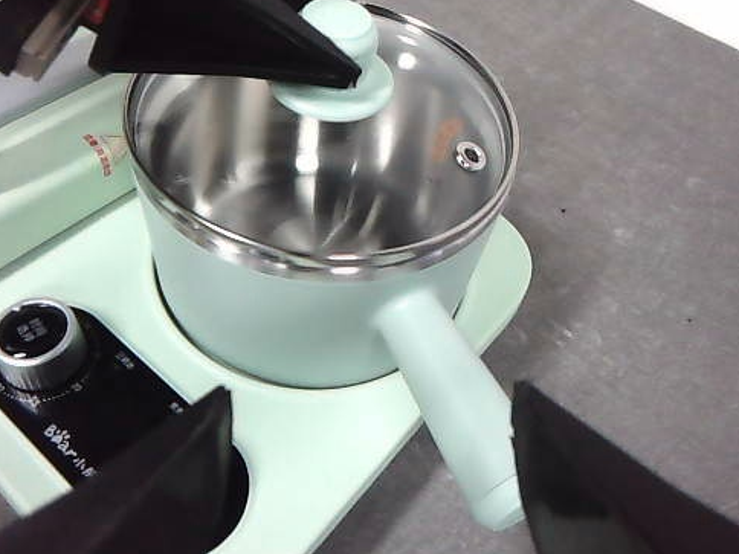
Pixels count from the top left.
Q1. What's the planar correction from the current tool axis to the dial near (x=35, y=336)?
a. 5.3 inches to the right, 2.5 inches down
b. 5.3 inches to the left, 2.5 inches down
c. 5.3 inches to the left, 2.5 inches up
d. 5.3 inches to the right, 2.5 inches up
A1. b

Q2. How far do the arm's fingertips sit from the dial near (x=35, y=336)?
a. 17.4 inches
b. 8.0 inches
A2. b

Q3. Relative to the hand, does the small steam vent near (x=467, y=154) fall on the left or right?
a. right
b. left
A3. a

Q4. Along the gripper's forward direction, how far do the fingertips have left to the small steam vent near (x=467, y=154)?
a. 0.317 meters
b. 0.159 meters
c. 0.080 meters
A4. b

